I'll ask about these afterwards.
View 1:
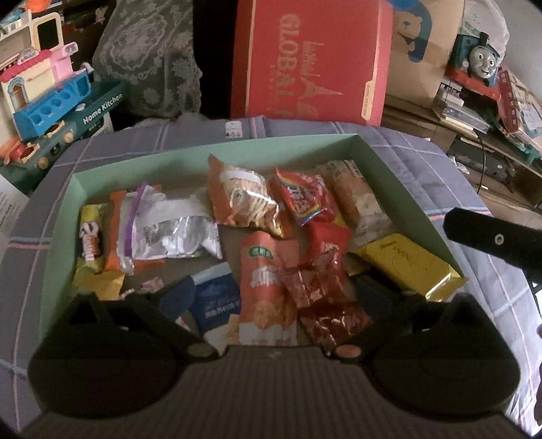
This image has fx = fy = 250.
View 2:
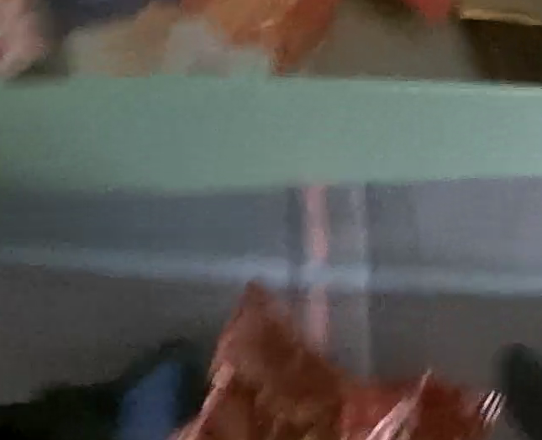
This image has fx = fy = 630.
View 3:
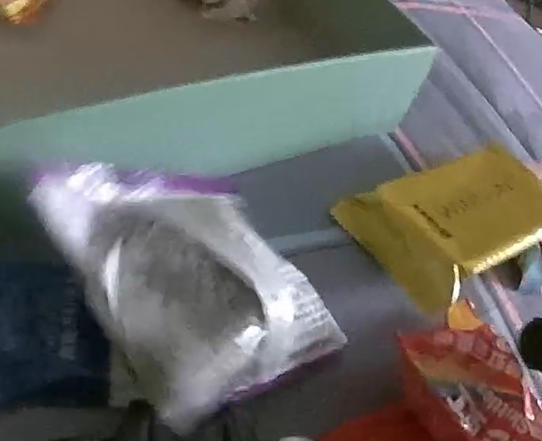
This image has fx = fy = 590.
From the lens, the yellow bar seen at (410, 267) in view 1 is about 20 centimetres away.
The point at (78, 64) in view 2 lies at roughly 18 centimetres from the camera.
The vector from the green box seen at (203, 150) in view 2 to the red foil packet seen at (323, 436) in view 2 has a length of 8 centimetres.
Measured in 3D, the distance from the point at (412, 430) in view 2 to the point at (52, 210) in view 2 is 12 centimetres.
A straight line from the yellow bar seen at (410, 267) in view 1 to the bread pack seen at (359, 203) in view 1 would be 10 centimetres long.
